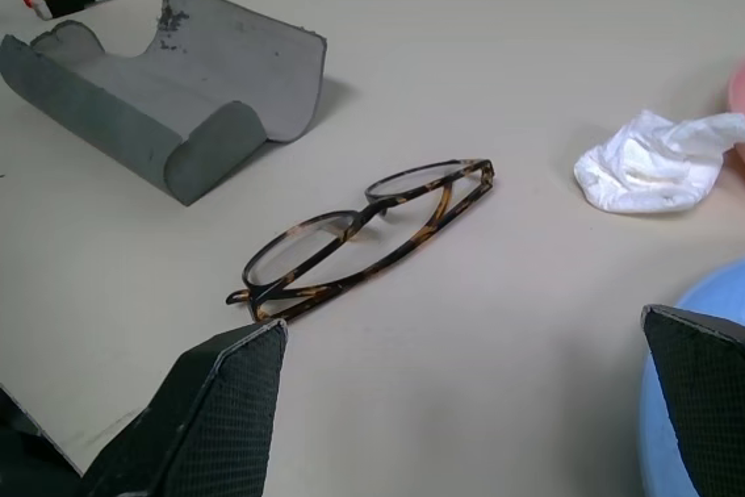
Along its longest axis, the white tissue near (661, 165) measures 6.6 centimeters.
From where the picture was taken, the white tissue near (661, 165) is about 23.2 centimeters away.
